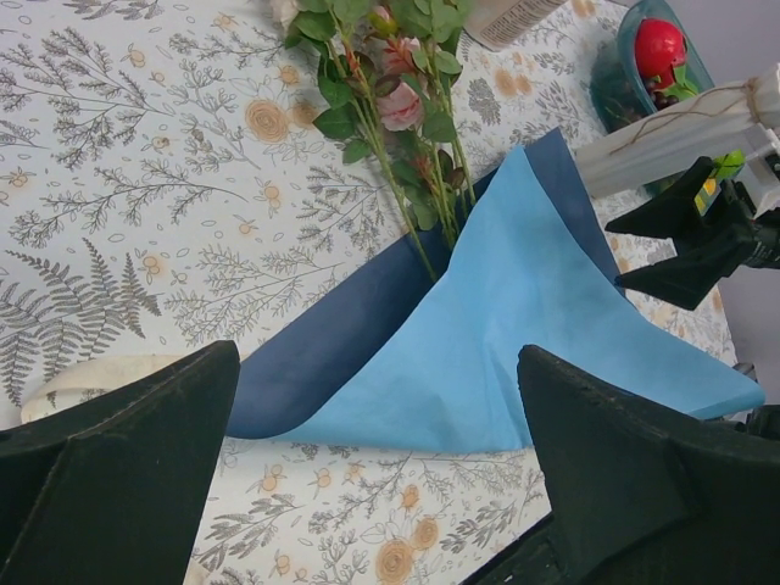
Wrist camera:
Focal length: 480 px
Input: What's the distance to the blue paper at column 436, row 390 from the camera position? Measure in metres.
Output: Maybe 0.40 m.
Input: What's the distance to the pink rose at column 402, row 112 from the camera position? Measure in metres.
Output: Maybe 0.46 m.
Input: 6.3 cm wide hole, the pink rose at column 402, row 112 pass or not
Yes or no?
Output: Yes.
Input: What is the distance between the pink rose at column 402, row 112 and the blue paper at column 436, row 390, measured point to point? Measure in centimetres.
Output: Roughly 26 cm.
